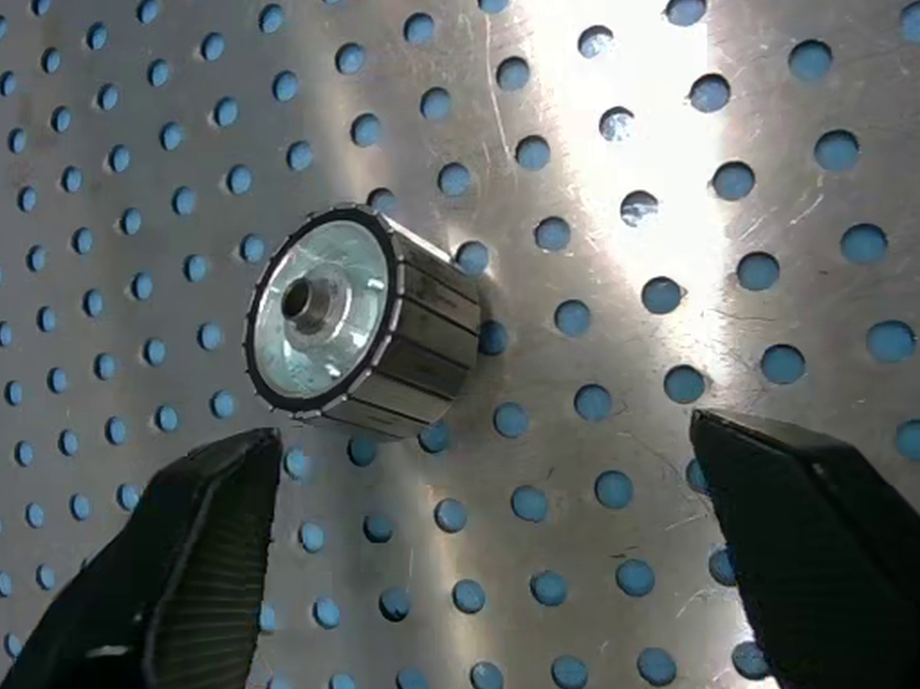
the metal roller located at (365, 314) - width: 5 cm
